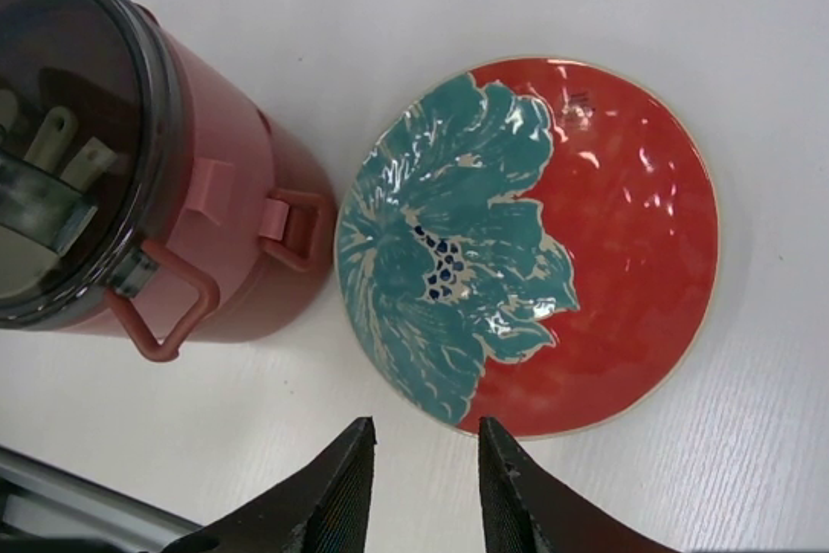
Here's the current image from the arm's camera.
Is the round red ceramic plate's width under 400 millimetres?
Yes

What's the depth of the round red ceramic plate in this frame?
346 millimetres

